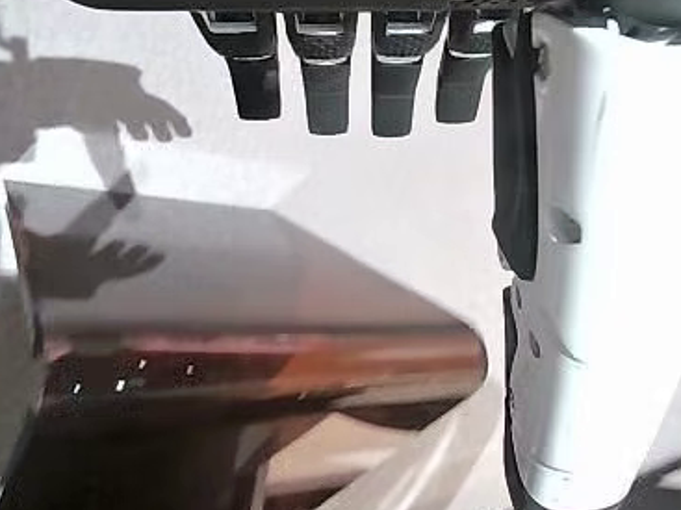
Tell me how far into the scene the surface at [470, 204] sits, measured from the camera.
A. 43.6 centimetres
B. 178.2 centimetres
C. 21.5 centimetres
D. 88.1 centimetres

D

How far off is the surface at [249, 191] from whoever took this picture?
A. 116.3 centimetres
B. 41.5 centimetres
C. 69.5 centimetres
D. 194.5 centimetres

C

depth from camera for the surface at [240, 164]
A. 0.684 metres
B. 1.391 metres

A

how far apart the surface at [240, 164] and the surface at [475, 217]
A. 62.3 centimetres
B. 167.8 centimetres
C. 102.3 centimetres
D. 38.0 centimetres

D

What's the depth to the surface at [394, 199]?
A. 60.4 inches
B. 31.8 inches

B

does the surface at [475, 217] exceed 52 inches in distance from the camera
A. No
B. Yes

A

